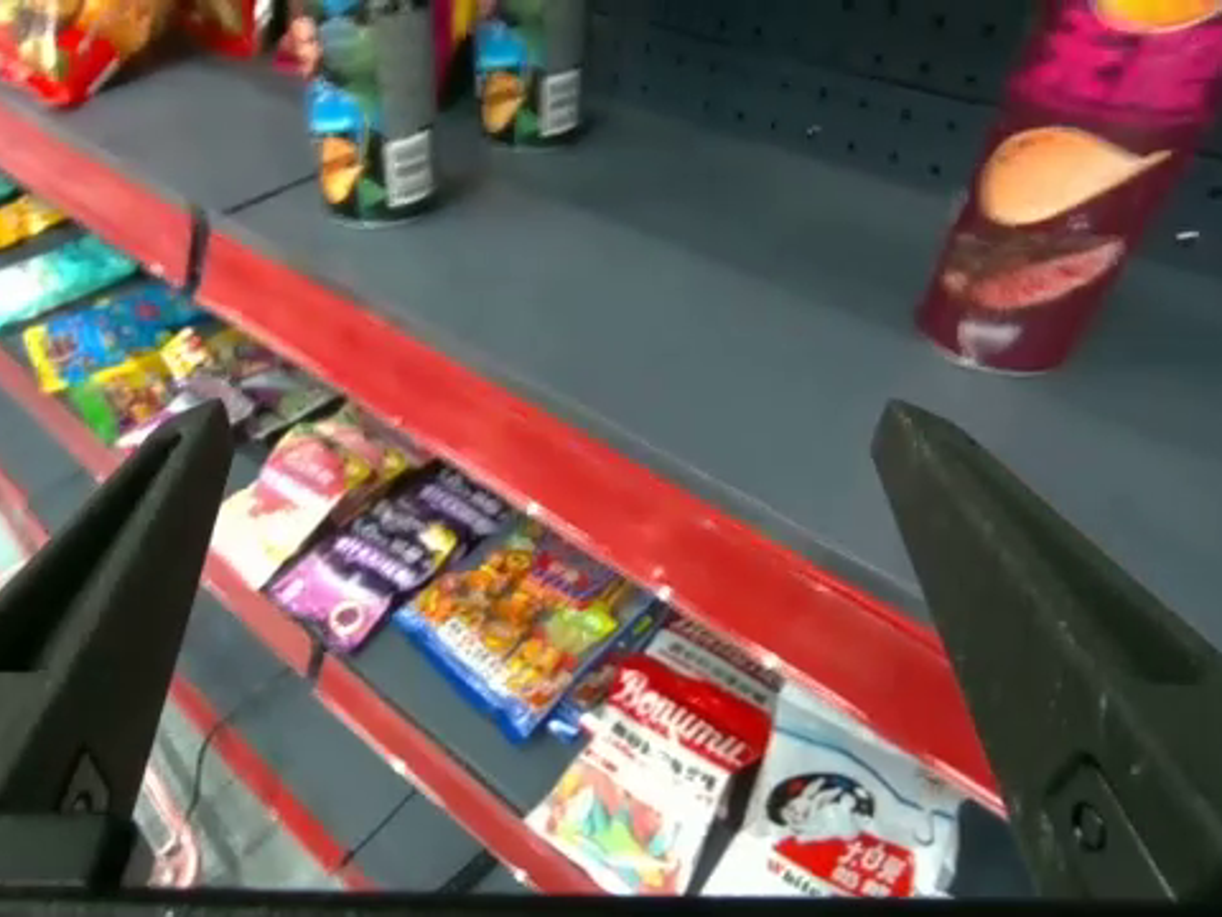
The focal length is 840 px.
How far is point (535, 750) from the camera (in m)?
0.672
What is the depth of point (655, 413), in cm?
33.3
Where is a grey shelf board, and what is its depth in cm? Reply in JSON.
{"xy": [670, 271], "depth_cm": 41.9}
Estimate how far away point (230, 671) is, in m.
1.188
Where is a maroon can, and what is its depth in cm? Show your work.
Location: (1123, 80)
Endpoints: (1003, 113), (1156, 205)
Apparent size = sqrt((1156 - 1003)^2 + (205 - 113)^2) = 179 px
Real size ≈ 6.1 cm
Depth = focal length * real size / apparent size = 840 * 6.1 / 179 = 28.6 cm
